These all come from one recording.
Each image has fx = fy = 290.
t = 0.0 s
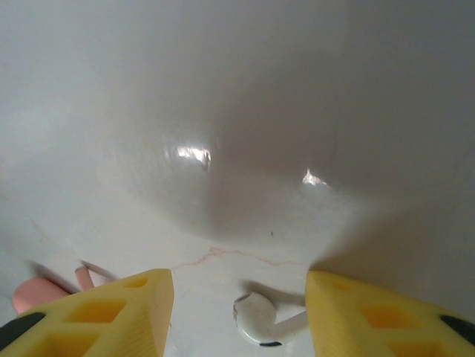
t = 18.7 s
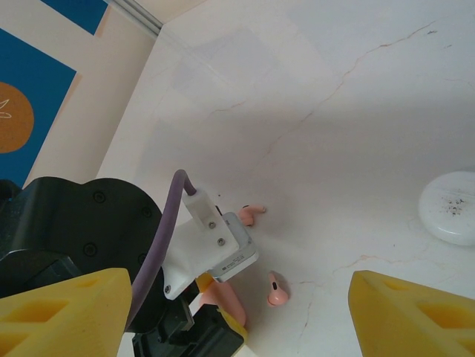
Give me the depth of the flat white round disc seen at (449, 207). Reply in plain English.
Seen from the camera, the flat white round disc seen at (449, 207) lies at a depth of 0.189 m.
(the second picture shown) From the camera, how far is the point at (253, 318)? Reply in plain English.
From the lens, the point at (253, 318) is about 0.284 m away.
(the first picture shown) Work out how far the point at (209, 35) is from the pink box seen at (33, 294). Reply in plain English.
The actual distance between the point at (209, 35) and the pink box seen at (33, 294) is close to 0.189 m.
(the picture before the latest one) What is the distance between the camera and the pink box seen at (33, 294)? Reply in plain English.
From the lens, the pink box seen at (33, 294) is about 0.173 m away.
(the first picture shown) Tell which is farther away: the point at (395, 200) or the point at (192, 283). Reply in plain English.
Checking the point at (395, 200) against the point at (192, 283), the farther from the camera turns out to be the point at (192, 283).
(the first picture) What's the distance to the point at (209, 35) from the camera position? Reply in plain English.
The point at (209, 35) is at a depth of 0.062 m.
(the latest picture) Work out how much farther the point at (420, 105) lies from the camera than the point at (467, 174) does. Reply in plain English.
Relative to the point at (467, 174), the point at (420, 105) is further back by 0.056 m.
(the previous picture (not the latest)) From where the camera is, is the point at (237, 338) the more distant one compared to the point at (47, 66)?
yes
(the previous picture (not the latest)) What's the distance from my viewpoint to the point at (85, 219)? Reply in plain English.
The distance from the camera to the point at (85, 219) comes out to 0.125 m.
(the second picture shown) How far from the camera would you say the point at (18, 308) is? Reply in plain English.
The range from the camera to the point at (18, 308) is 0.067 m.
